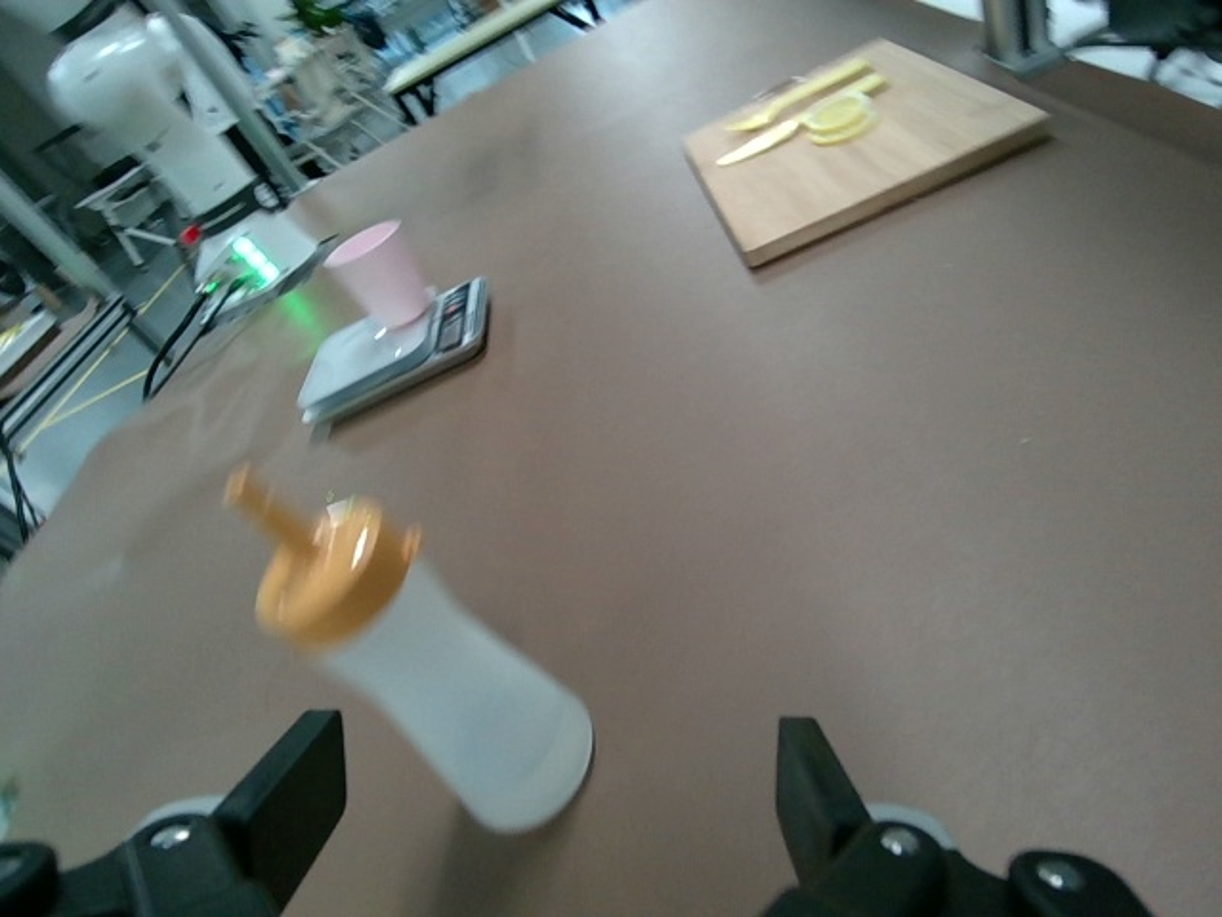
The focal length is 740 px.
[request] After exchanging the positions of the pink cup and the orange cap @ (337, 572), would the camera see the orange cap @ (337, 572) as the nearer of the two?
[reply] no
[request] Is it false that the orange cap @ (337, 572) is closer to the camera than the pink cup?
[reply] no
[request] Compared with the spot now at the image centre, does the pink cup slip out of the picture earlier or later when the camera turns left?
[reply] later
